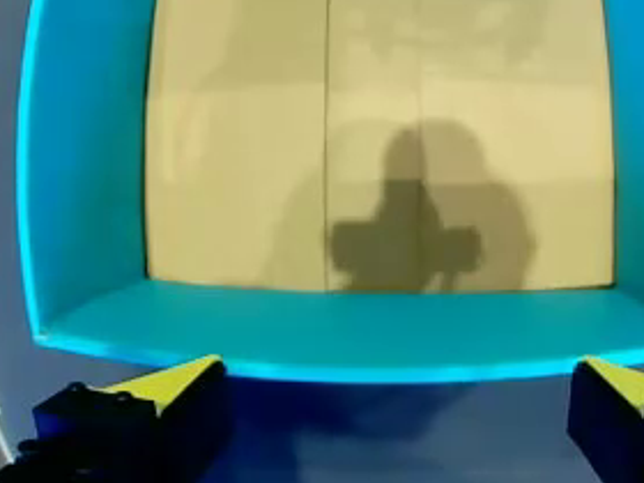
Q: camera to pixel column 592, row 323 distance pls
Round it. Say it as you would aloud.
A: twenty-four centimetres
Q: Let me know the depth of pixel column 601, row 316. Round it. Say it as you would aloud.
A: twenty-five centimetres
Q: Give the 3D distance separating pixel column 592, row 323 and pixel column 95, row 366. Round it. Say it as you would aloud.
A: thirty-nine centimetres
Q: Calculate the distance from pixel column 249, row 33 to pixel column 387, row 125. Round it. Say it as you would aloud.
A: thirteen centimetres
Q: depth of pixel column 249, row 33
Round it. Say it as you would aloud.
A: thirty-four centimetres
